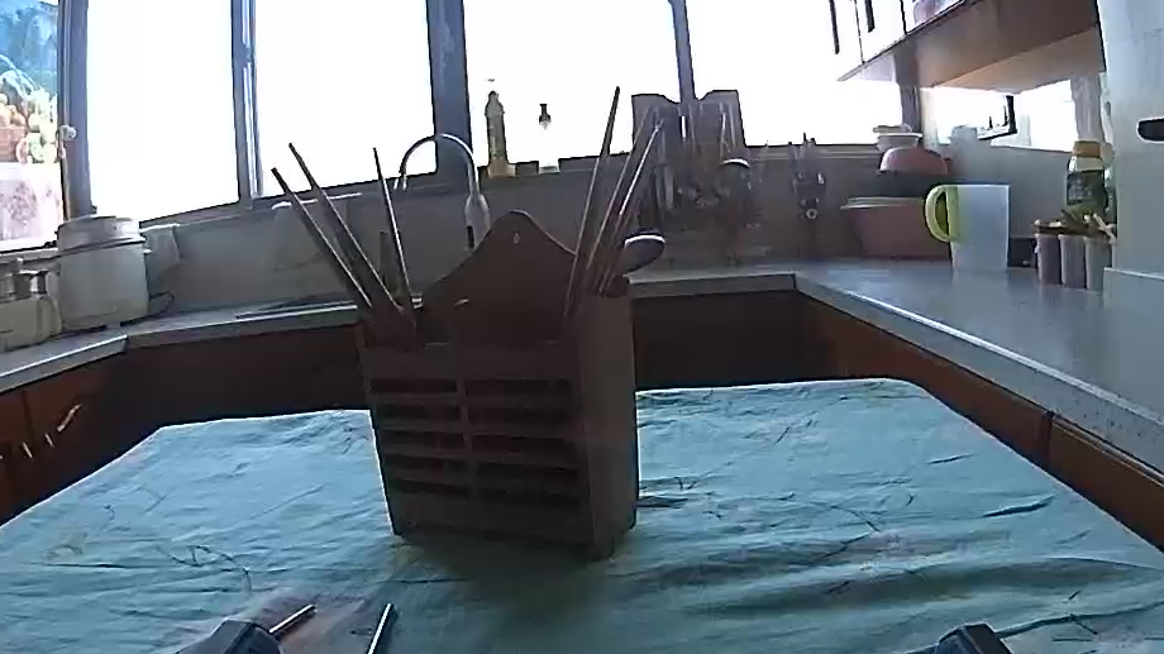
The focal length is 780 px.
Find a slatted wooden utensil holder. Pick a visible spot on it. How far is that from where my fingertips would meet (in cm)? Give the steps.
Where the fingertips would meet: at (606, 615), depth ≈ 12.9 cm
Slatted wooden utensil holder: at (504, 419), depth ≈ 41.3 cm
Ahead = object depth - fingertip depth = 41.3 - 12.9 = 28.4 cm
Right of the fingertips ≈ -5.2 cm
Down from the fingertips ≈ -2.6 cm
Total distance = √(ahead² + right² + down²) = √(28.4² + (-5.2)² + (-2.6)²) = 29.0 cm
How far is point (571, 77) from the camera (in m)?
2.04
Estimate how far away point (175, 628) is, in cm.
34.2
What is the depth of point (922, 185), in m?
1.67
